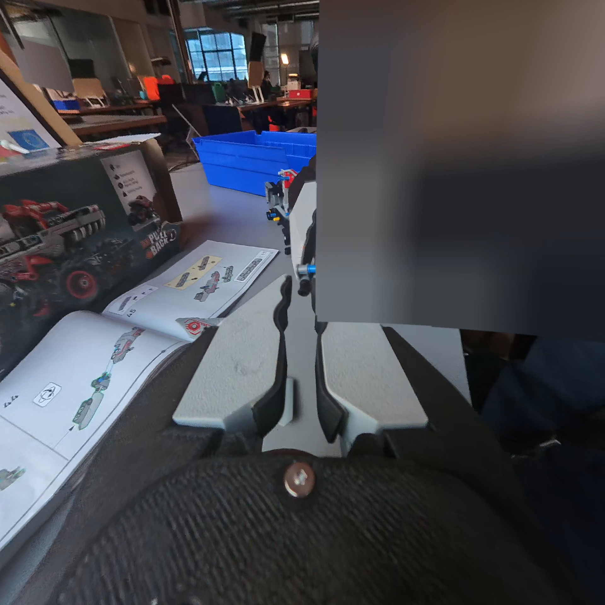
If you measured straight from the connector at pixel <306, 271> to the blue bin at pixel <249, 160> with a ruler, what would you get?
approx. 47.8 cm
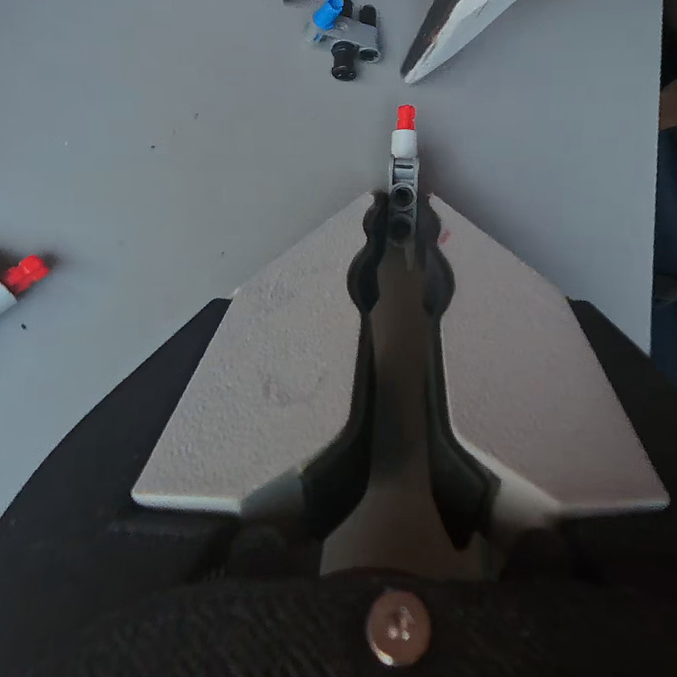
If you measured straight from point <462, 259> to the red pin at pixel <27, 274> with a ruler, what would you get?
approx. 8.5 cm
